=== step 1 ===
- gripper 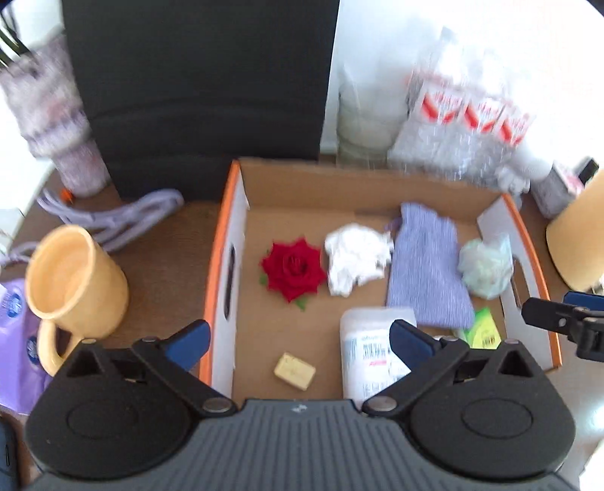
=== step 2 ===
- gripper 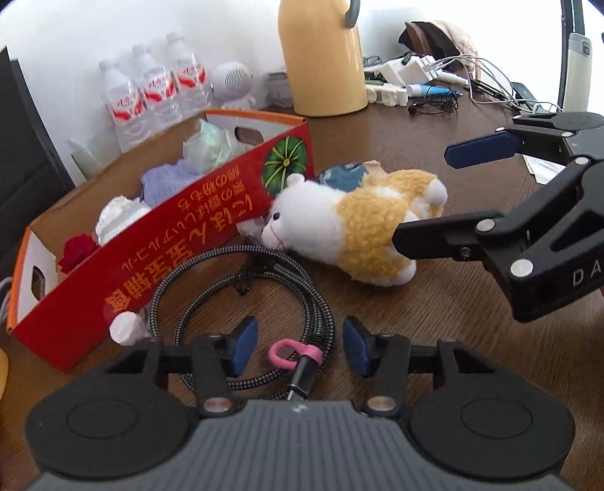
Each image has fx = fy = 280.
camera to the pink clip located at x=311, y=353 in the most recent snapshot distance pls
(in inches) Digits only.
5.3
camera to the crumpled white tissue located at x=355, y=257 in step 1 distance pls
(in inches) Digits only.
10.6
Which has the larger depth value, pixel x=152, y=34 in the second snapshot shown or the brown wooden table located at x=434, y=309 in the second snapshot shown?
pixel x=152, y=34 in the second snapshot shown
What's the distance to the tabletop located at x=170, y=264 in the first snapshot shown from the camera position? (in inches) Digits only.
10.9
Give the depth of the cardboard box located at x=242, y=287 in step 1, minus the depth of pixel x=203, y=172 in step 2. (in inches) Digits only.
-2.0
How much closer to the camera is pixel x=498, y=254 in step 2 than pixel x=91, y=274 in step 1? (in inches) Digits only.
4.4
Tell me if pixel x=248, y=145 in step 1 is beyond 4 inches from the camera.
yes
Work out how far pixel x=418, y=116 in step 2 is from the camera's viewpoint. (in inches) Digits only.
15.9
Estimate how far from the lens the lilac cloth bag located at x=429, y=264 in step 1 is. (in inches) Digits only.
10.8
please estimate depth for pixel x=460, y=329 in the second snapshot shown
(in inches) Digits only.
6.0
